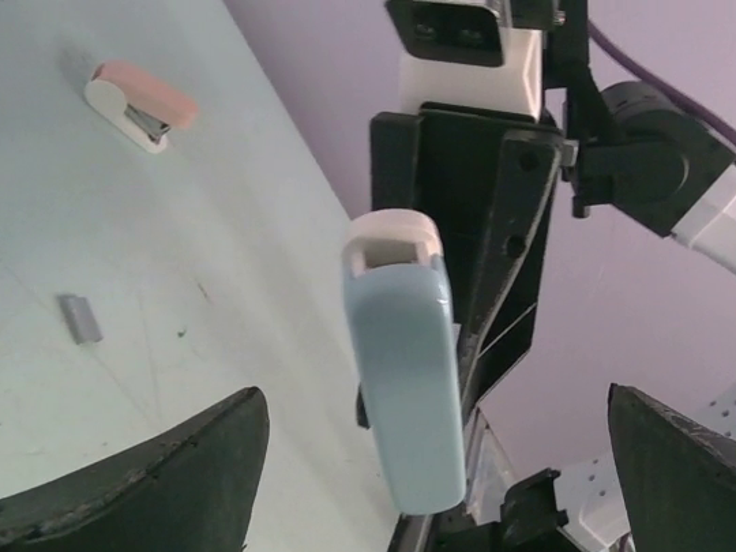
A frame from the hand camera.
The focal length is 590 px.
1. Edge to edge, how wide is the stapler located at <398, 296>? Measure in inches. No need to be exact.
1 inch.
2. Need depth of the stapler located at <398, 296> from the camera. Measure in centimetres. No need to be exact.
15 centimetres.
